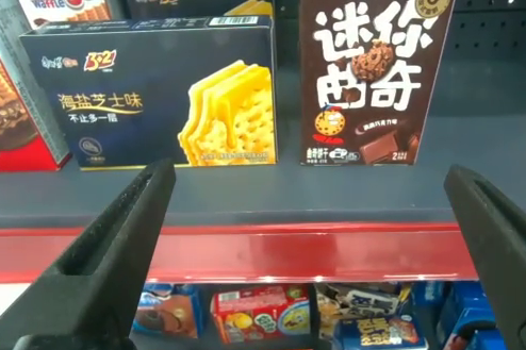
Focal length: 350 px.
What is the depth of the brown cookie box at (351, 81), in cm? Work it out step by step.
True size ≈ 8.7 cm
Opposite edges: (302, 81), (433, 81)
Apparent size = 433 - 302 = 131 px
Depth = focal length × true size / apparent size = 350 × 8.7 / 131 = 23.2 cm
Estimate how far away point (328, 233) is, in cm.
23.5
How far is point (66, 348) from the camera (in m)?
0.06
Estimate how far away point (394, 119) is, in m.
0.25
